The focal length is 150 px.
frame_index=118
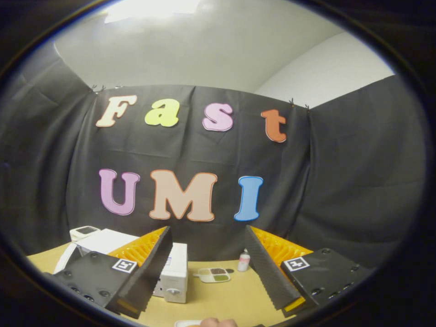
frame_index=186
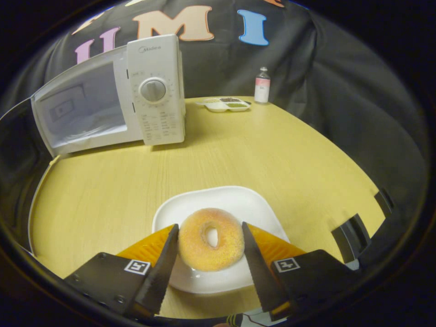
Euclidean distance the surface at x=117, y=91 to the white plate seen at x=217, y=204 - 0.289 m.
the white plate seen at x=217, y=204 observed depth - 0.178 m.
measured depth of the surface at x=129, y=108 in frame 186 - 0.231 m.
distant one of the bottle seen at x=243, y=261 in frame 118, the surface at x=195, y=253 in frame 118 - The surface at x=195, y=253 in frame 118.
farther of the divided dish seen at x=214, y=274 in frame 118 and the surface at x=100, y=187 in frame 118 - The surface at x=100, y=187 in frame 118.
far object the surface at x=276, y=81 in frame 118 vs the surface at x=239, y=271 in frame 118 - The surface at x=276, y=81 in frame 118.
